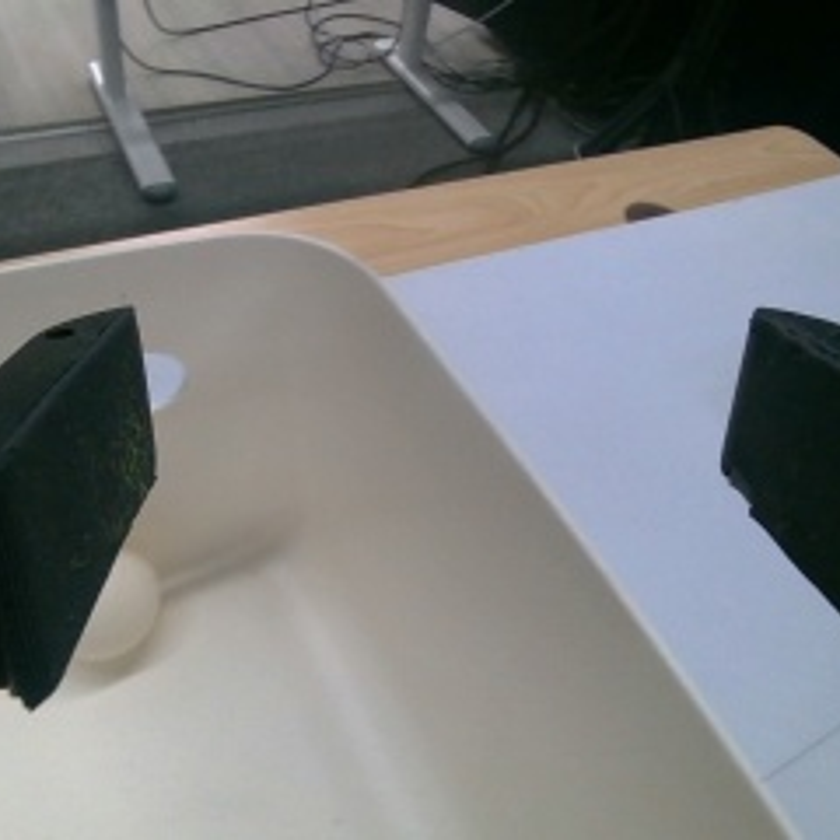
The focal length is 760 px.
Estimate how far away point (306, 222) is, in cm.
49.6
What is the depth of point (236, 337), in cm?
23.1
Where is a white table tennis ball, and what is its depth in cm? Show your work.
Position in the image: (127, 607)
Edge pixels: (100, 661), (149, 564)
Size in the image = √((149 − 100)² + (661 − 564)²) = 109 px
True size ≈ 3.7 cm
Depth = focal length × true size / size in the image = 760 × 3.7 / 109 = 25.8 cm
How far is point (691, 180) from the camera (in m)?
0.613
